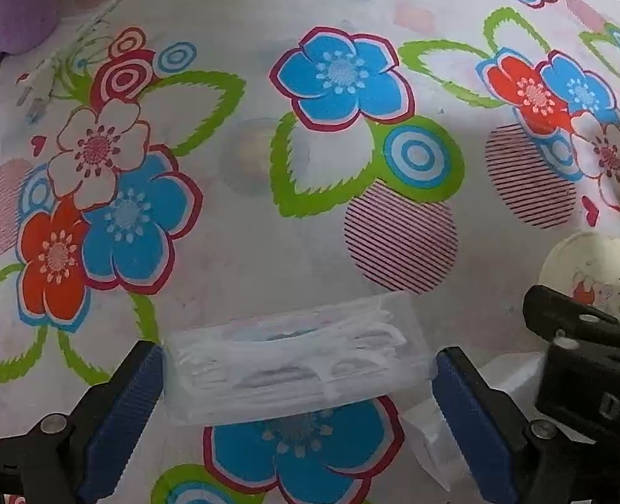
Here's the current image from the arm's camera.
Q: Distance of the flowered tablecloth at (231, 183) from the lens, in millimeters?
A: around 183 millimeters
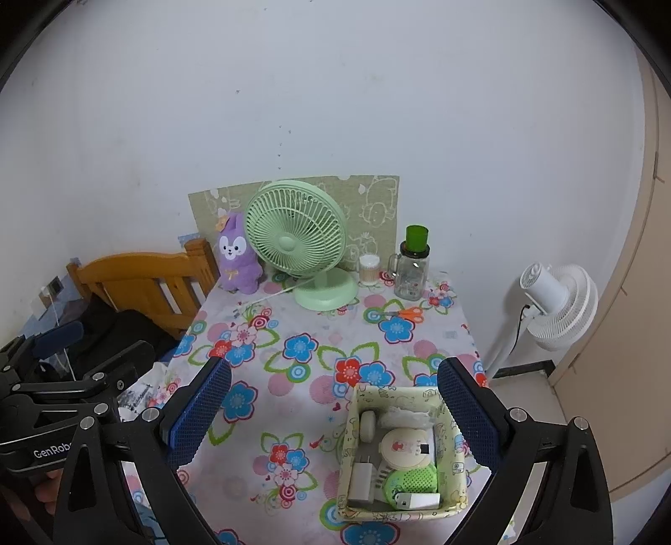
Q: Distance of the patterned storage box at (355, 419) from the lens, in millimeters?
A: around 321 millimeters
